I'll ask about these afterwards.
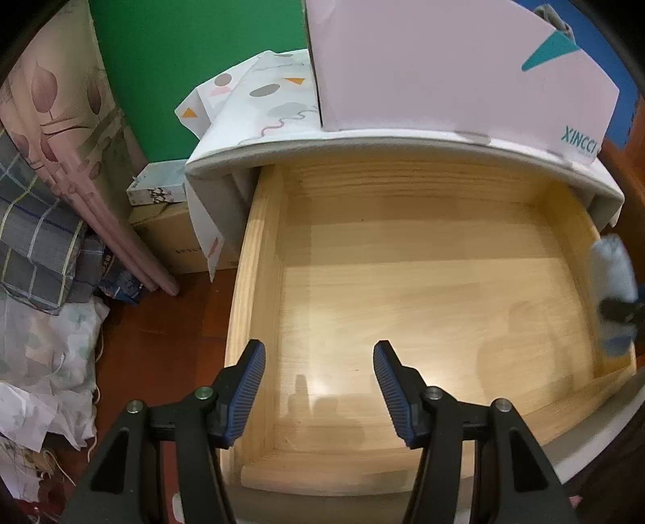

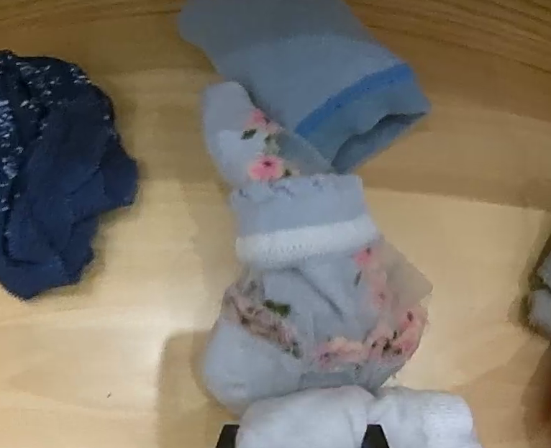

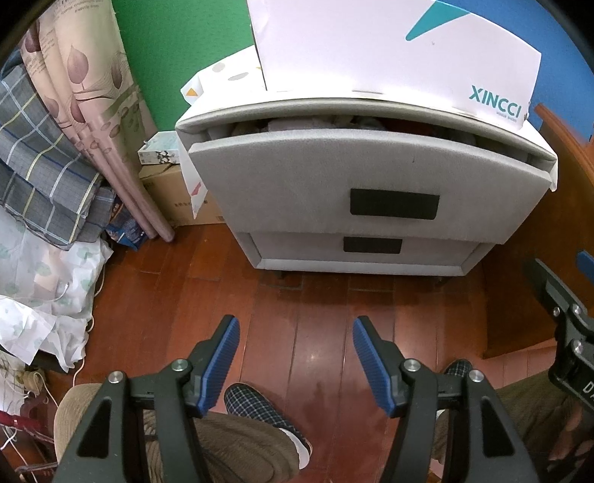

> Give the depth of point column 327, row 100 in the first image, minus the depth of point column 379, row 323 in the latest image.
-35.5cm
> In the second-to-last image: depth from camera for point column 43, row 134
~14.1cm
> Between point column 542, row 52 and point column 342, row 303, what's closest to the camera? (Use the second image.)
point column 342, row 303
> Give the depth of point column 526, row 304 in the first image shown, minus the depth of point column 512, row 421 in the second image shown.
3.5cm
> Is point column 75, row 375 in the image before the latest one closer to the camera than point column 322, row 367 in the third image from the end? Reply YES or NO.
YES
